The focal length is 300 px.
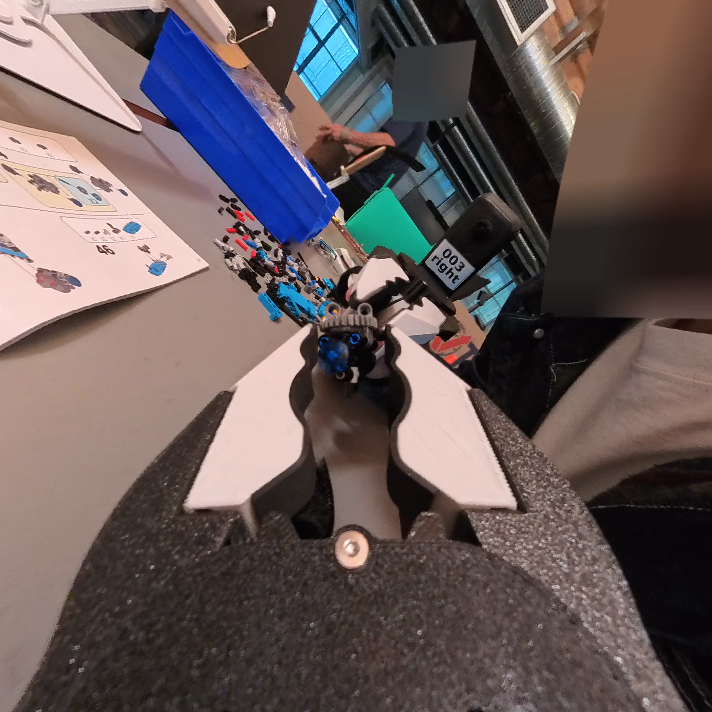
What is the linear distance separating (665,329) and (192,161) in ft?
1.695

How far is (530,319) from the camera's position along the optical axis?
27.8cm

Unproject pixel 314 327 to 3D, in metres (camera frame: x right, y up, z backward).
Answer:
(-0.018, 0.012, -0.129)

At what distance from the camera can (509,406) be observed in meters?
0.317

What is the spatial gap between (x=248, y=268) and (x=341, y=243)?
77.8cm

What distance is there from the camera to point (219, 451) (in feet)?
0.240

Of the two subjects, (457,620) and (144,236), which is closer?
(457,620)

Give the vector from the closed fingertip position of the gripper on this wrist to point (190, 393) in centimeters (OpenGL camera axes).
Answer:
(-9.9, -3.7, -2.5)

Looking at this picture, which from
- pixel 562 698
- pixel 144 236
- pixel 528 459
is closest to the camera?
pixel 562 698

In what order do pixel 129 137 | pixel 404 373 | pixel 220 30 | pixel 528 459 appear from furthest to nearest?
pixel 129 137 → pixel 220 30 → pixel 404 373 → pixel 528 459

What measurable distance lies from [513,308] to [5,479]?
1.167 feet

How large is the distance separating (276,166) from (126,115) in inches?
6.73

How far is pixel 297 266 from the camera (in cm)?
46.1

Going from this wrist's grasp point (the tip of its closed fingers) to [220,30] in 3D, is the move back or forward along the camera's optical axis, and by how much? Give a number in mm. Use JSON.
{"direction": "forward", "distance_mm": 112}

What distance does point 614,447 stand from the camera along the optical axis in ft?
0.662

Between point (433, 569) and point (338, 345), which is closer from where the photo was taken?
point (433, 569)

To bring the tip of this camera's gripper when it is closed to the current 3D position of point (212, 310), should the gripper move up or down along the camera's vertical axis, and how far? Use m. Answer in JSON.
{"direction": "up", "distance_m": 0.022}

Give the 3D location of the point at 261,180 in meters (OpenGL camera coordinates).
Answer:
(-0.139, 0.257, -0.439)

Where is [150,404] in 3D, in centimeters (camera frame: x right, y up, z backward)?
(-10.6, -2.5, -15.5)

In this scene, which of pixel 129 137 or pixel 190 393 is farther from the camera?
pixel 129 137

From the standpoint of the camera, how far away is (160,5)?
0.263 meters

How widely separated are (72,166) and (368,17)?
263.53 inches

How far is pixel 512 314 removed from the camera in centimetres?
29.6

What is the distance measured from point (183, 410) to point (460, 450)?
154mm

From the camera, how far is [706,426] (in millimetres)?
169

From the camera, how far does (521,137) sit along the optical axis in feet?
13.112

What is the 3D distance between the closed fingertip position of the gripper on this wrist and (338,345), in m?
0.020
